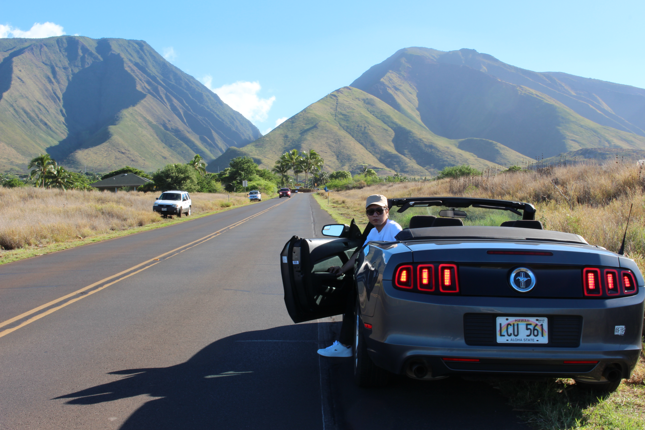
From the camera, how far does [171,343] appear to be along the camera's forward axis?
200 inches

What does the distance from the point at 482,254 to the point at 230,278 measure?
260 inches

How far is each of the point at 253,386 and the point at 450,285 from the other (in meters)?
1.97

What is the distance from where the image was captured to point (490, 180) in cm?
2061

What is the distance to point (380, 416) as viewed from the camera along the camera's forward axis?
11.0 ft

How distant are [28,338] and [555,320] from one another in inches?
214

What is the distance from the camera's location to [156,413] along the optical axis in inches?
133

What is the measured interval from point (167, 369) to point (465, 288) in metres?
2.92

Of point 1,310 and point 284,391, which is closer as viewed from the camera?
point 284,391

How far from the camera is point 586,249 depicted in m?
3.15

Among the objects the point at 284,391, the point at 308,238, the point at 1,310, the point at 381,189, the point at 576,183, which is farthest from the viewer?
the point at 381,189

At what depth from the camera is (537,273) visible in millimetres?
3039

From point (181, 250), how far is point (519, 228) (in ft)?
35.8

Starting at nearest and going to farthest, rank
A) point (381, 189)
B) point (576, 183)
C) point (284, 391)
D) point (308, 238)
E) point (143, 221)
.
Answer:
point (284, 391)
point (308, 238)
point (576, 183)
point (143, 221)
point (381, 189)

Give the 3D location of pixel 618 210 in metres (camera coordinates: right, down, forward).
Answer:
(6.73, -0.10, 10.27)

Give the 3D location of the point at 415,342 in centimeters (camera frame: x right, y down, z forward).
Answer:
(63, 86, 304)

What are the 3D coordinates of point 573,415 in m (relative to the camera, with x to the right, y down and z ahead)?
(1.77, 1.41, 3.18)

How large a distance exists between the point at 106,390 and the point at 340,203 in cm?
4244

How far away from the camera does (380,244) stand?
3775mm

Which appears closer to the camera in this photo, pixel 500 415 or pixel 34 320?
pixel 500 415

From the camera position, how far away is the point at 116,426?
3.19m

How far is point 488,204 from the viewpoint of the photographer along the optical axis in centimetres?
508

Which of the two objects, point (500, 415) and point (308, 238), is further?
point (308, 238)
